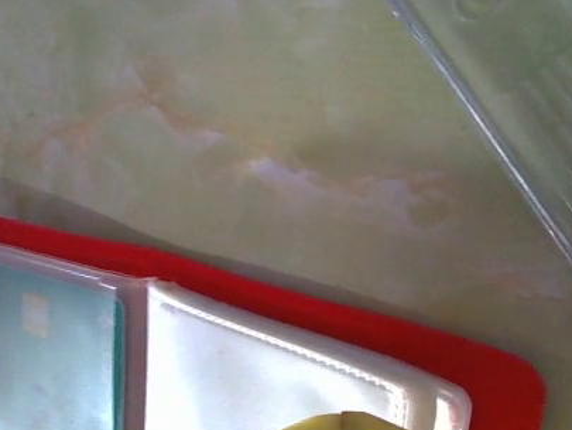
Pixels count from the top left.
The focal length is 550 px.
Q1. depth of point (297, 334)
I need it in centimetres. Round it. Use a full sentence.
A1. In camera coordinates, point (297, 334) has a depth of 11 centimetres.

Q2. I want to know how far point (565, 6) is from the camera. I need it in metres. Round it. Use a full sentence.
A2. Measured from the camera, point (565, 6) is 0.08 metres away.

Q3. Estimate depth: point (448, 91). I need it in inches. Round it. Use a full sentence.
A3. Relative to the camera, point (448, 91) sits at a depth of 4 inches.

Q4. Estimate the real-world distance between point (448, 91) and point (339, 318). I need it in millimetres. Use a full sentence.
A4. Measured point to point, point (448, 91) and point (339, 318) are 46 millimetres apart.

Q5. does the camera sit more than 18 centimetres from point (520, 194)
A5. Nope.

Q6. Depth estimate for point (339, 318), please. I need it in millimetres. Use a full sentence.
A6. Point (339, 318) is at a depth of 104 millimetres.

